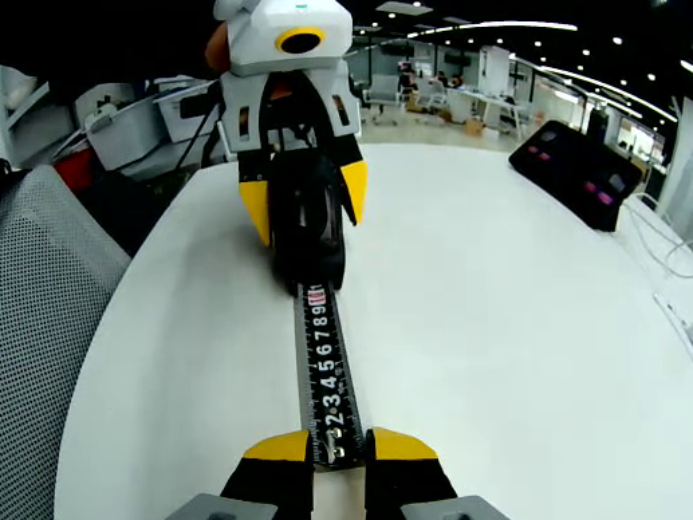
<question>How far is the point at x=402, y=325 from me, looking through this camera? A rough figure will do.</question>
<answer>17 cm</answer>
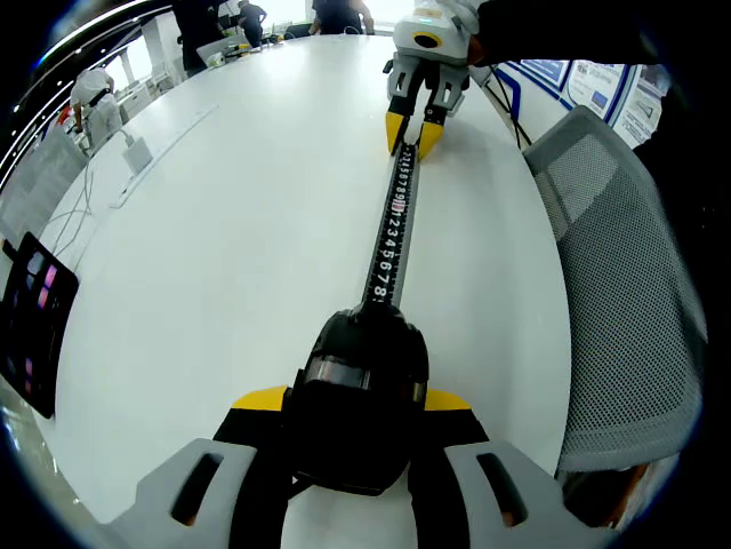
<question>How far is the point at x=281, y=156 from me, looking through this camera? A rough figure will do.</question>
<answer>25 cm</answer>
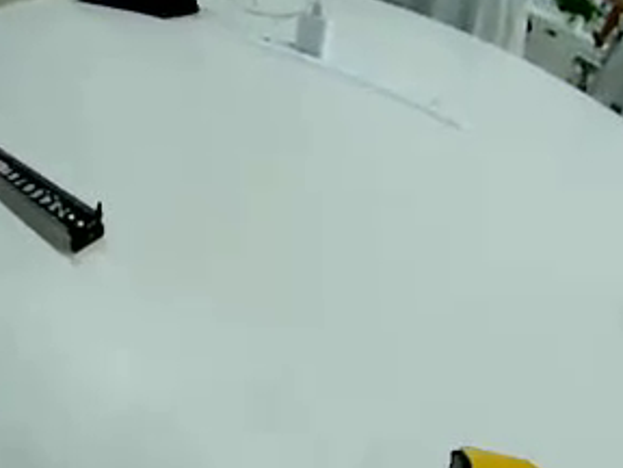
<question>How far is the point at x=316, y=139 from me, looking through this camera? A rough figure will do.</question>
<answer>39 cm</answer>
